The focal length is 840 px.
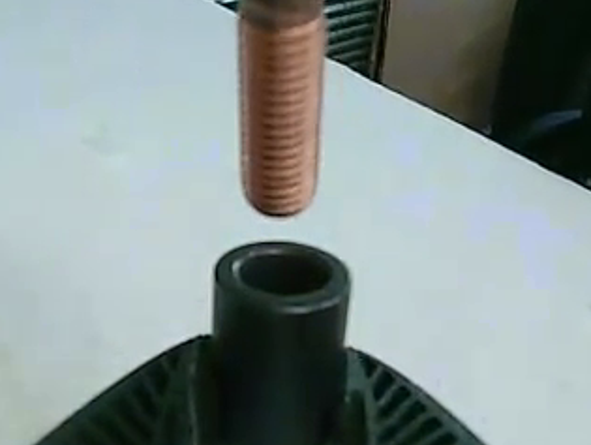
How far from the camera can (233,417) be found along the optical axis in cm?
12.2

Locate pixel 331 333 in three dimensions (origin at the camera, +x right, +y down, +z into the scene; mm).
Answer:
(5, 15, 116)

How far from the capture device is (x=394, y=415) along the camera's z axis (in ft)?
0.359

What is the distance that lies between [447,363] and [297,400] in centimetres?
22.4

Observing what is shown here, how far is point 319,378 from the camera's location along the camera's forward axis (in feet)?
0.388

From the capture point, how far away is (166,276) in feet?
1.080

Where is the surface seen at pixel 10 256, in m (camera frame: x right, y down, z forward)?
(-0.108, 0.013, 0.320)

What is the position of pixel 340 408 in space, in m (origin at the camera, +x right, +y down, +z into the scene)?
(0.007, 0.027, 0.123)

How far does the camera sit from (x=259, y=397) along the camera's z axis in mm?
118

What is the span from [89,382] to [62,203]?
4.13 inches

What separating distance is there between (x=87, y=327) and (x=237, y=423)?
0.614 ft

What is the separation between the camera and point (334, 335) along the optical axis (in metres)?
0.118

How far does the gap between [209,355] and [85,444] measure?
0.026 m

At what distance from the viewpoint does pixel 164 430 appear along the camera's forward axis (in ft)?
0.355

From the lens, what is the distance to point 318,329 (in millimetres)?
114

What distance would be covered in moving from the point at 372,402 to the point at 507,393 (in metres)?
0.228

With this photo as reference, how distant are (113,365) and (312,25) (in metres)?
0.218

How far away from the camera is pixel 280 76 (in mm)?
90
